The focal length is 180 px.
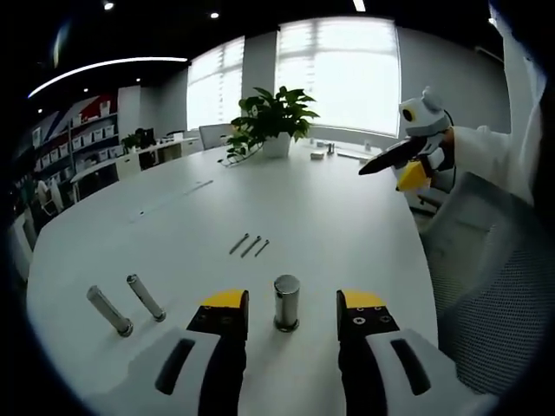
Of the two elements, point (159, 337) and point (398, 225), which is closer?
point (159, 337)

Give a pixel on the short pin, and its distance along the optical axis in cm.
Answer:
(285,303), 13.2 cm

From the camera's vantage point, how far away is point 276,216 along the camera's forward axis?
0.357 m

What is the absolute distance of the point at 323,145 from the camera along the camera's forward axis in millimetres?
1336

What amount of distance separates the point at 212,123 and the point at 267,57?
170.7 cm

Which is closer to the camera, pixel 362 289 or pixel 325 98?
pixel 362 289

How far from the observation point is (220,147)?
125.7 centimetres

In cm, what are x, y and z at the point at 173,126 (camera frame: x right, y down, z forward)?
(-294.3, -215.8, 362.0)

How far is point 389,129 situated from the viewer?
195.9cm

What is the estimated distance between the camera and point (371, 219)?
0.356 m

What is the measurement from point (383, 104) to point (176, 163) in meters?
2.368

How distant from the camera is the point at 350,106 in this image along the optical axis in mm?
2047

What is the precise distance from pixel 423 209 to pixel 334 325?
95.03 inches

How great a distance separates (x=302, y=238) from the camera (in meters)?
0.294

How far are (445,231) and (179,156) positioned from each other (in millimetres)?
3504

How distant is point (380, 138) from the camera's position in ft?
6.621

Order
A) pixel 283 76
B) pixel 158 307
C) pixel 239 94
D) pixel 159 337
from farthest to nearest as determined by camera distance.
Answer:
pixel 239 94 → pixel 283 76 → pixel 158 307 → pixel 159 337

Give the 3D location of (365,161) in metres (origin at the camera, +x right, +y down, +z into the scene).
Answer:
(0.397, -0.264, 0.884)
